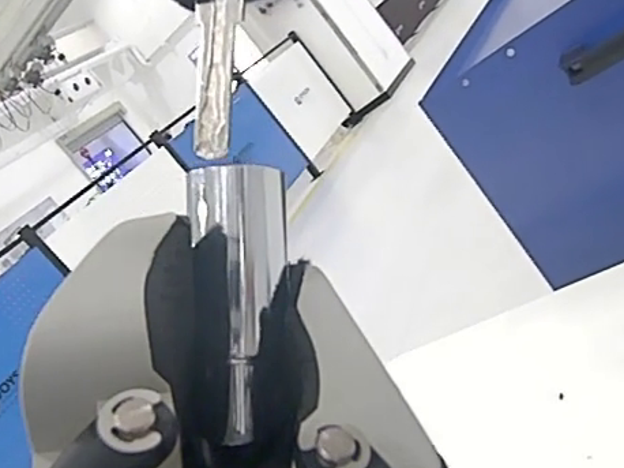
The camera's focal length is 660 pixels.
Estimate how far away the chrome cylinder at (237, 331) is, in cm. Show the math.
True size ~ 4.9 cm
Endpoints: (237, 164), (237, 444)
Size in pixels = 444 - 164 = 280 px
Depth = focal length * true size / size in pixels = 660 * 4.9 / 280 = 11.6 cm
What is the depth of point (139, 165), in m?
4.331
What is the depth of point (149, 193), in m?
4.286
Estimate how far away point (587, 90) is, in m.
0.582
